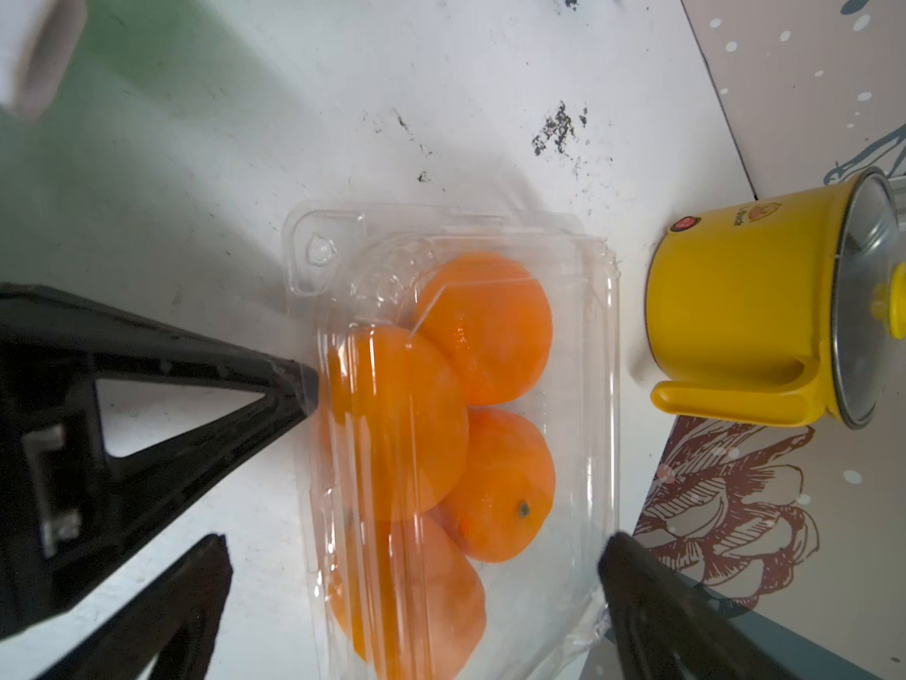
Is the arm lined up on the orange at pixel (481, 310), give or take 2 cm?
Nope.
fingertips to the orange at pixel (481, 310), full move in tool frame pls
Right: 2.8 cm, up: 2.1 cm, forward: 9.7 cm.
